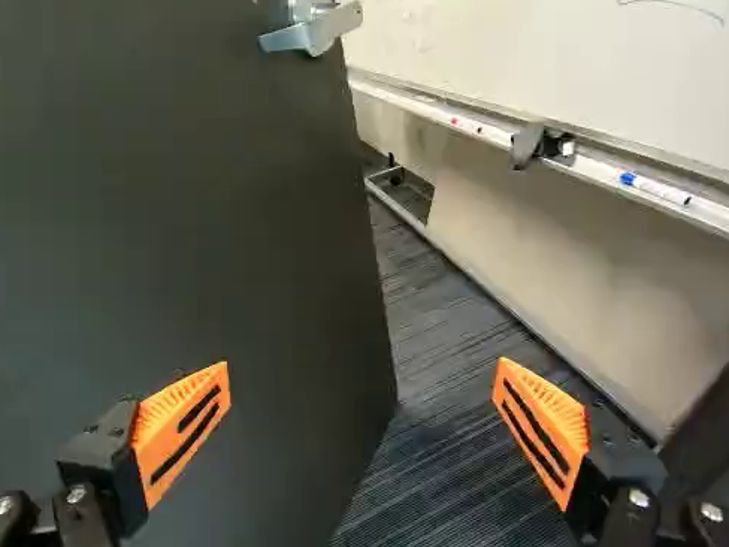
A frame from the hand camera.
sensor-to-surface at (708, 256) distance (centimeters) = 75
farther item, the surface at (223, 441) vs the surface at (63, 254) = surface at (223, 441)
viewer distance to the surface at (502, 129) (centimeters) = 94
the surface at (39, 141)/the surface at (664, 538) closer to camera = surface at (664, 538)
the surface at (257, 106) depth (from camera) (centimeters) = 42
